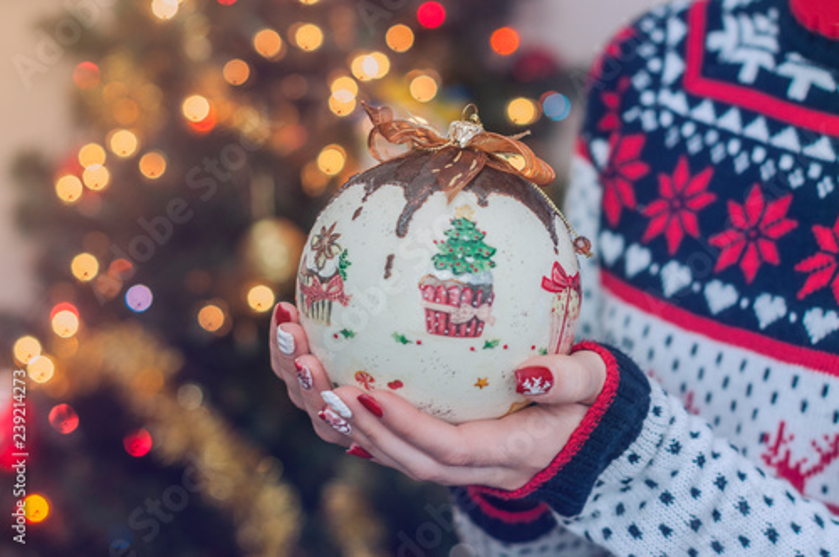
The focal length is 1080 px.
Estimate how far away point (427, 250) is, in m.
0.456
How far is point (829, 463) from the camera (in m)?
0.531
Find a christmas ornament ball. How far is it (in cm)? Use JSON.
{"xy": [438, 287], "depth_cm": 45.4}
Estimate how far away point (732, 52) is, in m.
0.577
